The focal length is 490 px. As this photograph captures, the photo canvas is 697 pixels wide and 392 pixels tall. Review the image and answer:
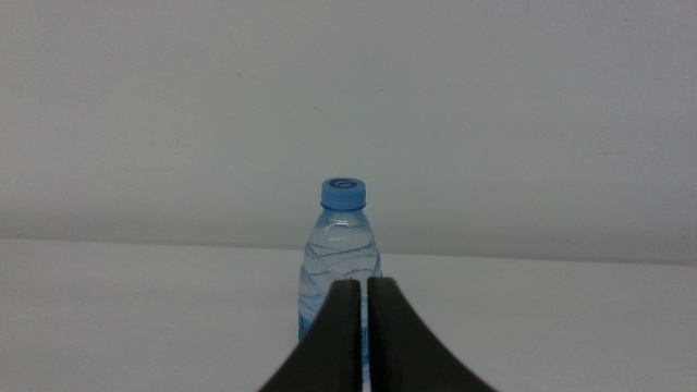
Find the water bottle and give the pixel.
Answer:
(339, 256)

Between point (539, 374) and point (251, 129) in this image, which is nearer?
point (539, 374)

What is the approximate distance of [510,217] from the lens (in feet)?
2.082

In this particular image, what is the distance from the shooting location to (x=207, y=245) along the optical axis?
2.179ft

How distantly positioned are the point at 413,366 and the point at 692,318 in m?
0.547

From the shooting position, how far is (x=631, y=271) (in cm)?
58.2

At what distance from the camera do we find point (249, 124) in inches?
23.72

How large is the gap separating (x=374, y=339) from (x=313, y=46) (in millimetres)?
511

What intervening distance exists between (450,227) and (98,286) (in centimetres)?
41.8

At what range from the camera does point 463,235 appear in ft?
2.121

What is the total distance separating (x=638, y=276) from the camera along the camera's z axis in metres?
0.574

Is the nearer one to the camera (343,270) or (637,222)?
(343,270)

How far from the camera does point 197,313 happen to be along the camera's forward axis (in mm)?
475

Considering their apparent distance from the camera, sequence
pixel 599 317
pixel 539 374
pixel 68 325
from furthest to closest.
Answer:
pixel 599 317 > pixel 68 325 > pixel 539 374

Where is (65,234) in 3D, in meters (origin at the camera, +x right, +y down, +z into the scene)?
(-0.373, 0.049, 0.670)

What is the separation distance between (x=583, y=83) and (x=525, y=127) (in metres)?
0.079

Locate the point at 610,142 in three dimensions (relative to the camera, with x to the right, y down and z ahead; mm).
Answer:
(324, -68, 594)

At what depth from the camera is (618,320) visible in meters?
0.485
